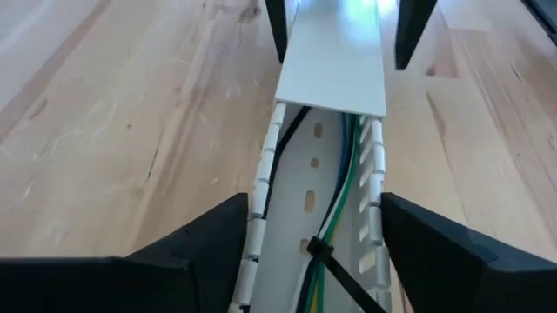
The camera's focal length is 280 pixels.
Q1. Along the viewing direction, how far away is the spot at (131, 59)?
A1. Approximately 0.204 m.

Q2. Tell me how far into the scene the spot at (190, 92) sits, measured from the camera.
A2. Approximately 0.190 m.

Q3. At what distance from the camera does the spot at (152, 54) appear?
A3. Approximately 0.209 m.

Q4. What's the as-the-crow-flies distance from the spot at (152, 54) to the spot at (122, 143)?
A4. Approximately 0.083 m.

